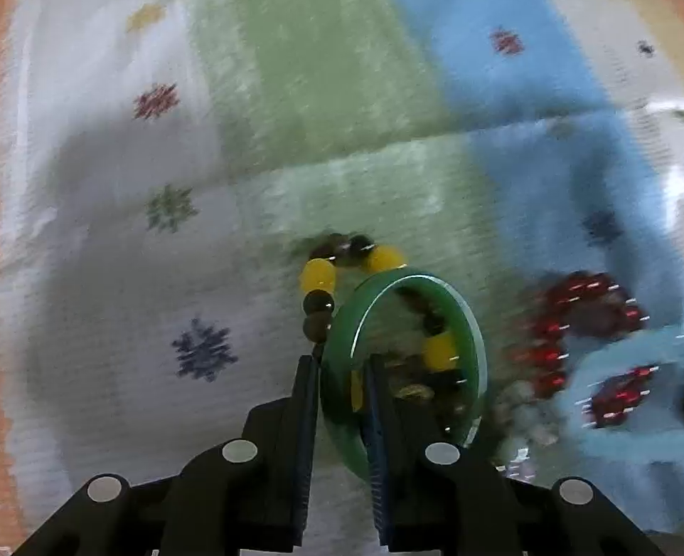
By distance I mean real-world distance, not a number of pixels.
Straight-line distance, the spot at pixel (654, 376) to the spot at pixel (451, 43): 20 centimetres.
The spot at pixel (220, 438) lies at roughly 15 centimetres from the camera.
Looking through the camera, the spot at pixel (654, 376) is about 17 centimetres away.
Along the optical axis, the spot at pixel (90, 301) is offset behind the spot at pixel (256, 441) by 6 centimetres.
